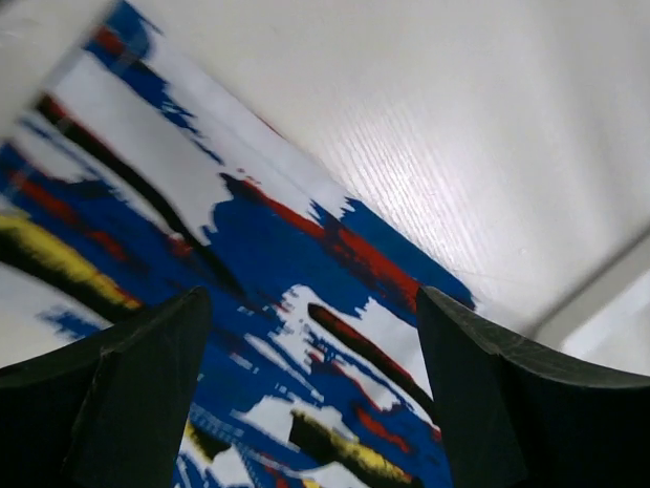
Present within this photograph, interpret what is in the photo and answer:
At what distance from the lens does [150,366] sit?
0.10 meters

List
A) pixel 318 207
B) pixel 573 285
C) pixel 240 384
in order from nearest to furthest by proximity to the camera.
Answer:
pixel 318 207 → pixel 240 384 → pixel 573 285

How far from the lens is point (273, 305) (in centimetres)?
22.2

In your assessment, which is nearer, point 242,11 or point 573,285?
point 242,11

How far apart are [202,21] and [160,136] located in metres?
0.05

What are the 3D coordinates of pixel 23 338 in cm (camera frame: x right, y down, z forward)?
(-14.7, 4.6, 19.8)

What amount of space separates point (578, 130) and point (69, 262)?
276 mm

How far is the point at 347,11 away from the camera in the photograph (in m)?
0.19

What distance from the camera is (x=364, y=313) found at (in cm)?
23.6

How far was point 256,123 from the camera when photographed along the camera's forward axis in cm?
19.2

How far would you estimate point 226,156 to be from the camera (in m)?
0.19

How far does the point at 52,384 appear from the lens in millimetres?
65

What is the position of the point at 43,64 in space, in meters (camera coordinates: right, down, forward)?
(-0.115, -0.073, 0.168)

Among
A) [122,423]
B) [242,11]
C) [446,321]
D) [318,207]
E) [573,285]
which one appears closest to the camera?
[122,423]

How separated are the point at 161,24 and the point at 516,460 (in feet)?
0.64

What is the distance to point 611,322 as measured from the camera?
0.855 feet

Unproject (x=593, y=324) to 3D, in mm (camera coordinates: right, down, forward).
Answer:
(173, 52, 259)

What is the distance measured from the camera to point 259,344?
0.747 feet

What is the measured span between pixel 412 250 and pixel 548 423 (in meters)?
0.17

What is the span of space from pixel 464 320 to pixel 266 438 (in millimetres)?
189

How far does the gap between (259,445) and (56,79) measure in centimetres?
22.0

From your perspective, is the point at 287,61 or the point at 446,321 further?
the point at 287,61

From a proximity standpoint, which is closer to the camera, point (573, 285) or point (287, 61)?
point (287, 61)
